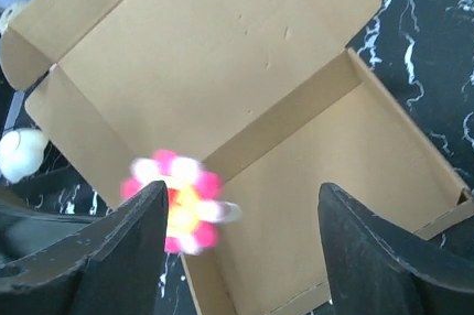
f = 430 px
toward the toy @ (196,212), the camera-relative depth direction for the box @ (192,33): closer
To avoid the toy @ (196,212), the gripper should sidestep right.
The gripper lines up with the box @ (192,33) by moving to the left.
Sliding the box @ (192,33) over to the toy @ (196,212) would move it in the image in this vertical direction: down.
